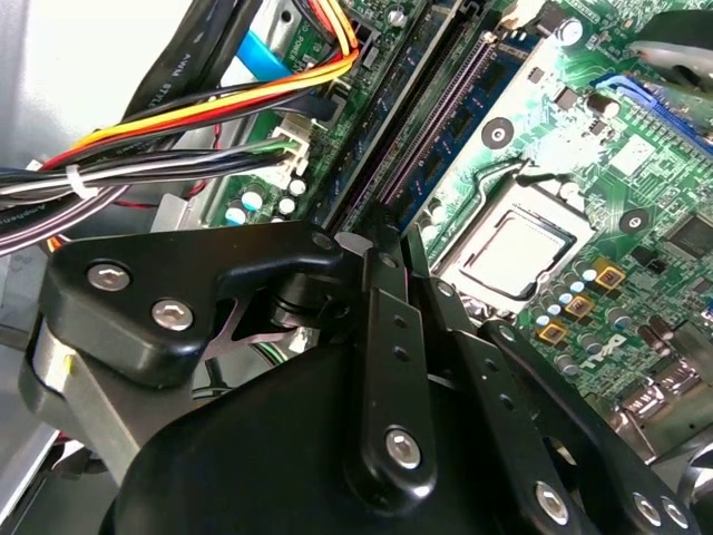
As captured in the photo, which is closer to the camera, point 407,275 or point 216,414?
point 216,414

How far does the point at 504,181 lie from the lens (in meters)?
0.173

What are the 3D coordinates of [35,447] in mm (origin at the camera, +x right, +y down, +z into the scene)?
(-88, 50, 120)

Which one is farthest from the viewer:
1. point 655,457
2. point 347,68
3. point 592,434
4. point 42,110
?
point 655,457

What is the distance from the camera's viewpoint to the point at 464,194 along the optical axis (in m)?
0.175

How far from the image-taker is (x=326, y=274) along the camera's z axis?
113mm

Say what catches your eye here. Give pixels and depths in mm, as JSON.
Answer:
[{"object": "processor socket", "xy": [513, 251], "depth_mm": 185}]

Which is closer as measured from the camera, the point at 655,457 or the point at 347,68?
the point at 347,68

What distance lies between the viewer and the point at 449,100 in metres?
0.150

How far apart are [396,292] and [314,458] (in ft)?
0.186

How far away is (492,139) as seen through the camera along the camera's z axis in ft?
0.537

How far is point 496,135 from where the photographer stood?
16.3cm

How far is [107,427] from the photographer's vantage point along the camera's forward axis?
2.66 inches

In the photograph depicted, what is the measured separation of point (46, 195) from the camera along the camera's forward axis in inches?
4.42

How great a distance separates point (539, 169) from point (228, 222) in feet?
0.404

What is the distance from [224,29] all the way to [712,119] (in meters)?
0.135

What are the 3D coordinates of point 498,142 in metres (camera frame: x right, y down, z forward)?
(0.054, -0.045, 0.164)

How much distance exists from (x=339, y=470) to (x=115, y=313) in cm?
4.2
